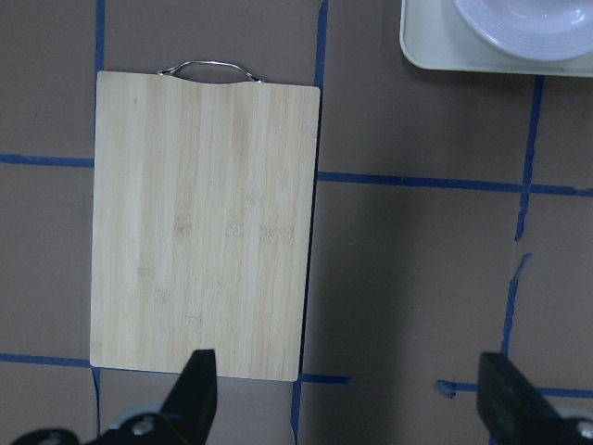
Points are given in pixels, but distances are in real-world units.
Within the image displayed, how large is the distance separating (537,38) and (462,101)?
0.101 m

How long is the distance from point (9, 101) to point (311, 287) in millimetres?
394

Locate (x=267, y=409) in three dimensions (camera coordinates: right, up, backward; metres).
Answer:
(-0.038, -0.220, -0.512)

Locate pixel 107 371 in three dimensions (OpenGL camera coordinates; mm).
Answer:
(-227, -174, -509)

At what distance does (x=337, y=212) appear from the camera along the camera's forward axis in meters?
0.484

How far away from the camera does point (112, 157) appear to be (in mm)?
471

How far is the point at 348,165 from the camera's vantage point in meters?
0.477

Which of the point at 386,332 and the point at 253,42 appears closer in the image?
the point at 253,42

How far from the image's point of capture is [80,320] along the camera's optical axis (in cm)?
50.1

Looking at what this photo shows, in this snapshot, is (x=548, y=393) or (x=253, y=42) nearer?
(x=253, y=42)

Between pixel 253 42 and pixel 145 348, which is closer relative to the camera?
pixel 253 42

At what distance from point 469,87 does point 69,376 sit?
0.566 metres

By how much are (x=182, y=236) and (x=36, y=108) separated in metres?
0.213

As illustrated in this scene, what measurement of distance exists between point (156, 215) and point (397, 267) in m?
0.277

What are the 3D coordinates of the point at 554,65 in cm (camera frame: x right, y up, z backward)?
(27.6, 17.2, -46.2)

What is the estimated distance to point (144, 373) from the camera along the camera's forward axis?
0.508 m

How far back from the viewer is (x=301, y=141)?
0.467 m

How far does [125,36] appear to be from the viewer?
46.3 cm

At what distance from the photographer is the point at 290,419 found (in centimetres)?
51.3

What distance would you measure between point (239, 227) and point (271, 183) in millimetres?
60

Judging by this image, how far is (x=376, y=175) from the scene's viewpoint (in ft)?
1.571
